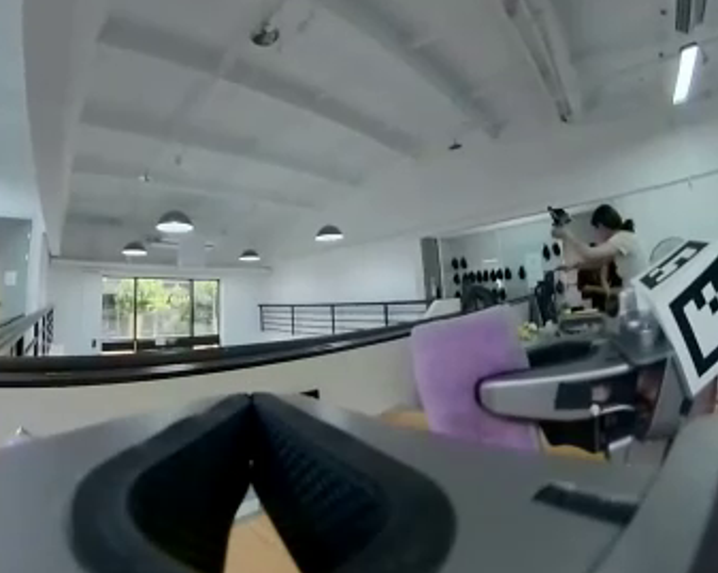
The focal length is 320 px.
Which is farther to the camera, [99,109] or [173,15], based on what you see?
[99,109]

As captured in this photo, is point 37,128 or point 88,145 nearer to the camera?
point 37,128

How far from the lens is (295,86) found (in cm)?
327.1

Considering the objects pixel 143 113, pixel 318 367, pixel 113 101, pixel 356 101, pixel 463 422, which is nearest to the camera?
pixel 463 422

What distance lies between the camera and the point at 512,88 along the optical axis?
3853 millimetres

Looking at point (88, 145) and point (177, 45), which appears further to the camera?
point (88, 145)

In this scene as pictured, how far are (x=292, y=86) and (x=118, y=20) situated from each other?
2.05 m

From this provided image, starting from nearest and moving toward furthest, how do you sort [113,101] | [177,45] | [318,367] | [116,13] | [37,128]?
[318,367] < [37,128] < [116,13] < [177,45] < [113,101]

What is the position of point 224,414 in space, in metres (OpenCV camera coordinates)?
(-0.040, 0.042, 0.093)

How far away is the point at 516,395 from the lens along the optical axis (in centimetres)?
22.3

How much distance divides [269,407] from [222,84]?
378.8cm

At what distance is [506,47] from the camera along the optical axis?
9.989 feet

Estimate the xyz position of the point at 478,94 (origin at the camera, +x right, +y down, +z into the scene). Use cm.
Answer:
(174.0, -245.3, 398.0)

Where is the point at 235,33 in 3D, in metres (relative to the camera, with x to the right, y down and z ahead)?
(-0.991, -2.370, 2.267)

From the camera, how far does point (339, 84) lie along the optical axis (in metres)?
3.39

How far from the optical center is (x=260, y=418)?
0.333ft

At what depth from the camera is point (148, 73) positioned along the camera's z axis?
91.34 inches

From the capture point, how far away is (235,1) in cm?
189.8

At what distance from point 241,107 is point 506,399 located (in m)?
4.07

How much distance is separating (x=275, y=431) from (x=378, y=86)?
13.875 feet

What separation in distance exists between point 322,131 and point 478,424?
4.64 metres

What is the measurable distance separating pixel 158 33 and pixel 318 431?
3469mm

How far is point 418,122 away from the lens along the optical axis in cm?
448.8
